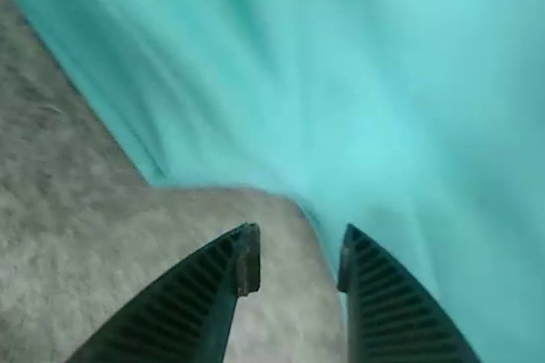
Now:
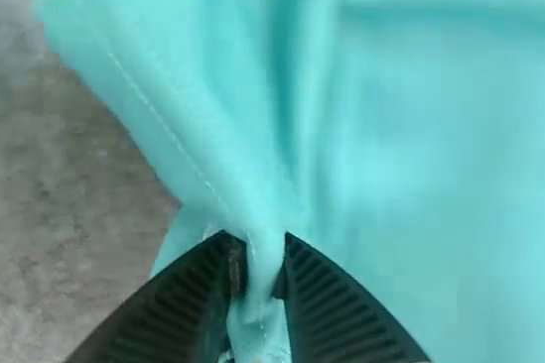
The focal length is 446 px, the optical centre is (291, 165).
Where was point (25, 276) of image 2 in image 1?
[43, 194]
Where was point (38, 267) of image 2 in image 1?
[52, 181]
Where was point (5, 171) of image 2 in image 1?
out of view
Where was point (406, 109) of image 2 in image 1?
out of view
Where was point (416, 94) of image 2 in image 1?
out of view
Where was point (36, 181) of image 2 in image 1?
[19, 78]
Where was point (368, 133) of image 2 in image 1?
out of view
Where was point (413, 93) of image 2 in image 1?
out of view
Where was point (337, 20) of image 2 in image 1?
out of view
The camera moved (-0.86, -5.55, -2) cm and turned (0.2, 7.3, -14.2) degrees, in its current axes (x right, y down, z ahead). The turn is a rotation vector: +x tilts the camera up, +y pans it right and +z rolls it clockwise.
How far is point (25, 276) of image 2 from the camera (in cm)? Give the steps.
Same point in image 1: (43, 194)
Lens distortion: small
Without the rotation = (43, 194) rotated by (-0.2, -7.3, 14.2) degrees = (-37, 124)
Shift in y = 124 - 276 = -152 px
Pixels from centre = 124 - 165 = -41 px
Depth = (focal length × move down - pixels from centre × move ahead) / shift = (446 × (-5.55) - (-41) × (-2)) / (-152) = (-2475.3 - 82) / (-152) = -2557.3 / (-152) = 16.8 cm
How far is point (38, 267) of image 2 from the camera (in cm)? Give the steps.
Same point in image 1: (52, 181)
Lens distortion: small
Without the rotation = (52, 181) rotated by (-0.2, -7.3, 14.2) degrees = (-23, 113)
Shift in y = 113 - 267 = -154 px
Pixels from centre = 113 - 165 = -52 px
Depth = (focal length × move down - pixels from centre × move ahead) / shift = (446 × (-5.55) - (-52) × (-2)) / (-154) = (-2475.3 - 104) / (-154) = -2579.3 / (-154) = 16.7 cm
